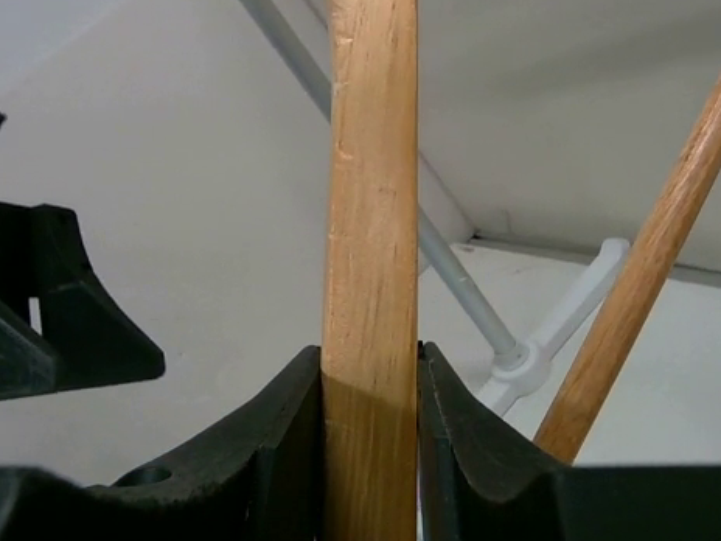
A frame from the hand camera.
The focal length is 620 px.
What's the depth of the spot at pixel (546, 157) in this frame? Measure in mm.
686
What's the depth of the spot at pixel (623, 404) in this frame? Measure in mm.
527
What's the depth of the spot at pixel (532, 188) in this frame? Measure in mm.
753
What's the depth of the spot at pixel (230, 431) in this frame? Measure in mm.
93
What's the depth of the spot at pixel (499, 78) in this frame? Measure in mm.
652
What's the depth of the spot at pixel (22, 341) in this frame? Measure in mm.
244
